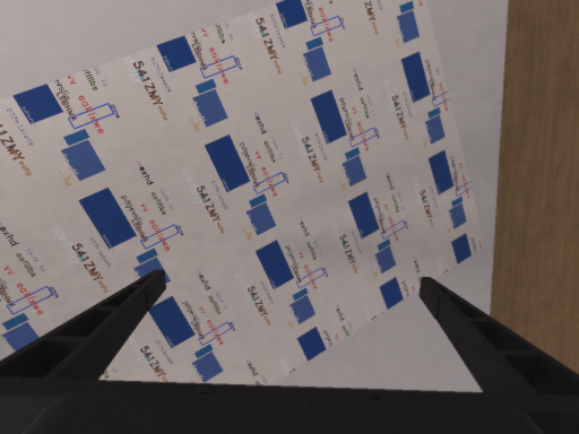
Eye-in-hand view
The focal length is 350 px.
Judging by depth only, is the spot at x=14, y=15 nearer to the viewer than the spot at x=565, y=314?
yes
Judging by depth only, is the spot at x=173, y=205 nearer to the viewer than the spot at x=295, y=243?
yes
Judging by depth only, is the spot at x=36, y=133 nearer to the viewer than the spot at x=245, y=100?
yes
